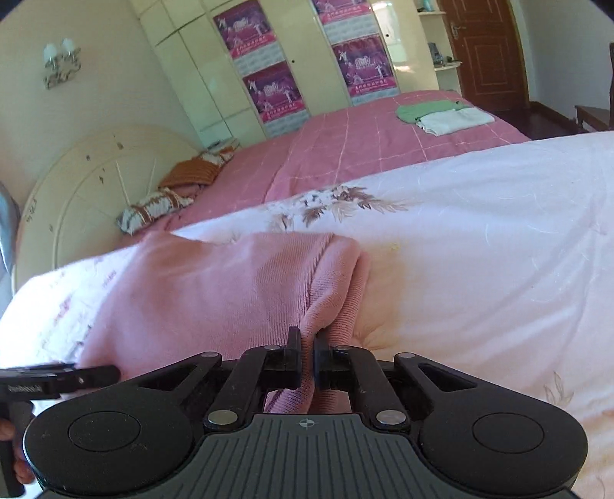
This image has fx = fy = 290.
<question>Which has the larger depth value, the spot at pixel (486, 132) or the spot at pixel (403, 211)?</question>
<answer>The spot at pixel (486, 132).</answer>
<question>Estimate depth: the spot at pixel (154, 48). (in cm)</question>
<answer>Around 165 cm.</answer>
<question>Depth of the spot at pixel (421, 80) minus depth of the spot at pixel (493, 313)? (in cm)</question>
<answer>Around 164 cm.</answer>
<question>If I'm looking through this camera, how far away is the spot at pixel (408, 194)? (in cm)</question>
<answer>Around 25 cm.</answer>
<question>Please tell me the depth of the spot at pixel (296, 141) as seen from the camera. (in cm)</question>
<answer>Around 141 cm.</answer>
